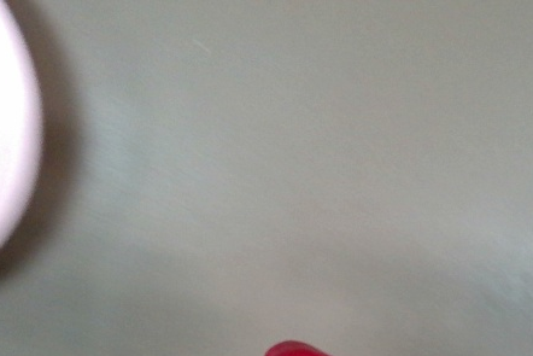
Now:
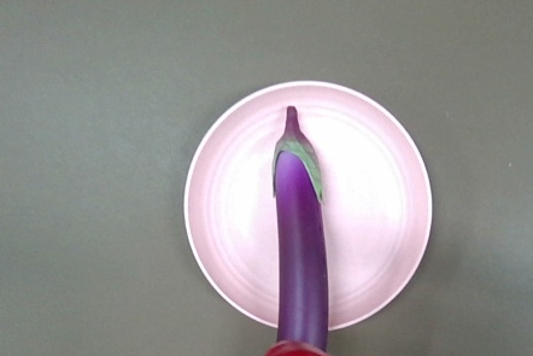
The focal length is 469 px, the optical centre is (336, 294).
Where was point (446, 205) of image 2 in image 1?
[94, 103]
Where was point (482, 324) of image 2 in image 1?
[171, 302]
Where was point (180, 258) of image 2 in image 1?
out of view
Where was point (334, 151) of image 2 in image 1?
out of view
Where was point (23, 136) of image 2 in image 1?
out of view
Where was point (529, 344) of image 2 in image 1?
[252, 338]
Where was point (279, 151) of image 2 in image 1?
out of view
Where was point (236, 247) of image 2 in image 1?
out of view
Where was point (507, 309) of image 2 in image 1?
[209, 279]
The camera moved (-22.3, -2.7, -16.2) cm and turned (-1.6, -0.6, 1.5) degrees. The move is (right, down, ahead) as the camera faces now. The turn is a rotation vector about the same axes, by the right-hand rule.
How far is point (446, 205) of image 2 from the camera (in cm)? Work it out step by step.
Same point in image 1: (94, 103)
Lens distortion: small
Corrected for the turn = (94, 103) rotated by (1.6, 0.6, -1.5) degrees = (92, 95)
Parallax in x = 92 - 446 = -354 px
Pixels from centre = 92 - 336 = -244 px
Depth = (focal length · move right - pixels from centre · move ahead) / parallax = (469 · (-22.3) - (-244) · (-16.2)) / (-354) = (-10458.7 - 3952.8) / (-354) = -14411.5 / (-354) = 40.7 cm
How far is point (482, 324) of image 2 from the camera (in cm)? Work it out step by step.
Same point in image 1: (171, 302)
Lens distortion: small
Corrected for the turn = (171, 302) rotated by (1.6, 0.6, -1.5) degrees = (177, 293)
Parallax in x = 177 - 482 = -305 px
Pixels from centre = 177 - 336 = -159 px
Depth = (focal length · move right - pixels from centre · move ahead) / parallax = (469 · (-22.3) - (-159) · (-16.2)) / (-305) = (-10458.7 - 2575.8) / (-305) = -13034.5 / (-305) = 42.7 cm
